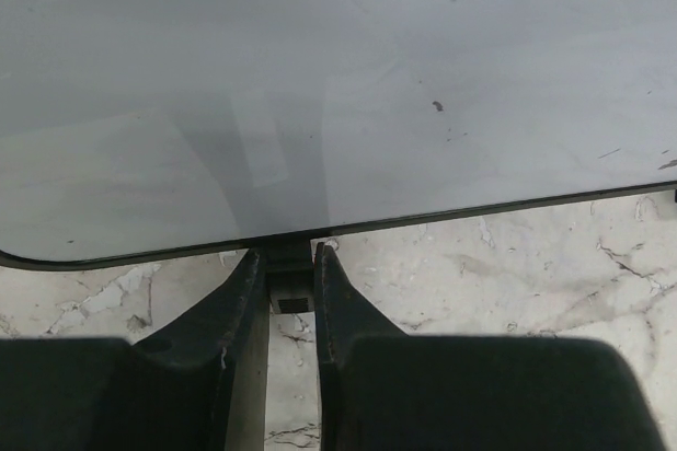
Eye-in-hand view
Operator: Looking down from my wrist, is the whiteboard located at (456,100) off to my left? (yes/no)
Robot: No.
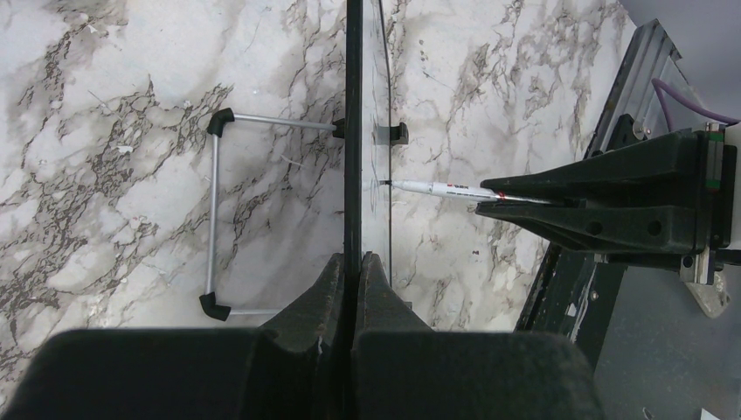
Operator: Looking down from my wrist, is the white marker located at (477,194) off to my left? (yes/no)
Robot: No.
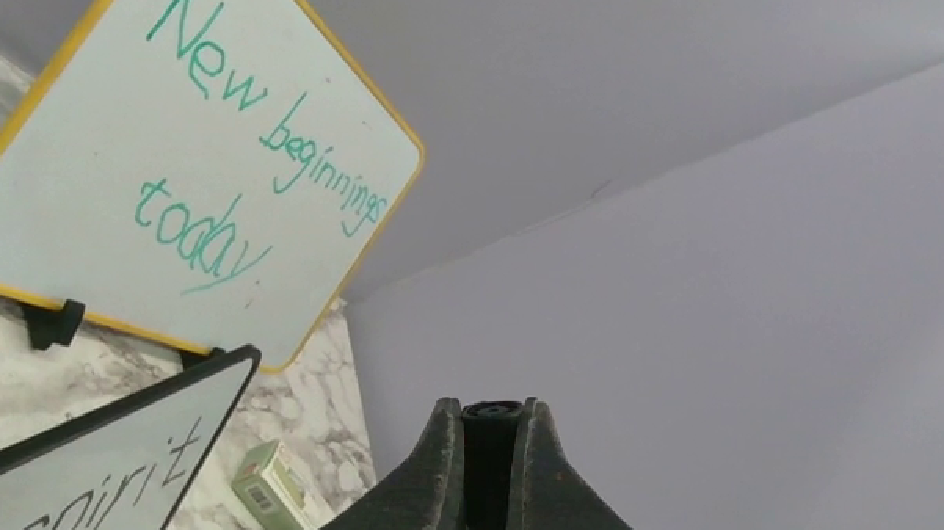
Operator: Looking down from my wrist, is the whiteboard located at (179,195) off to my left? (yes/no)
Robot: Yes.
